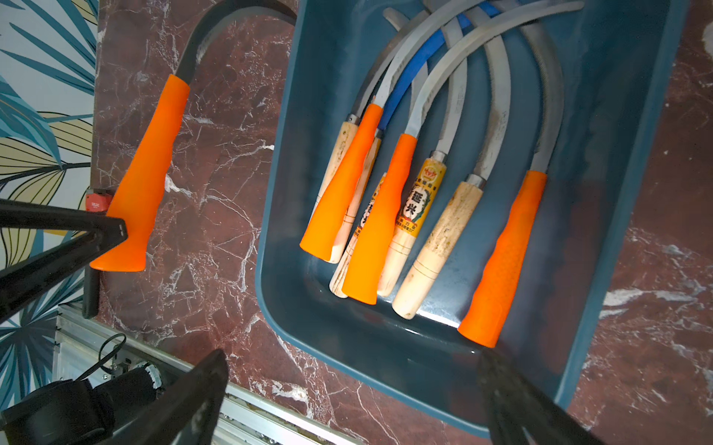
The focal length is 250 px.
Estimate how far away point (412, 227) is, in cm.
22.9
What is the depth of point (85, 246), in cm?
16.5
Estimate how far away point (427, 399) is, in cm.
18.6
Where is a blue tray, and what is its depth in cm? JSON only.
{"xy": [414, 359], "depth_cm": 22.4}
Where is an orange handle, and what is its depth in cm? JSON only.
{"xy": [481, 325], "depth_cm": 21.5}
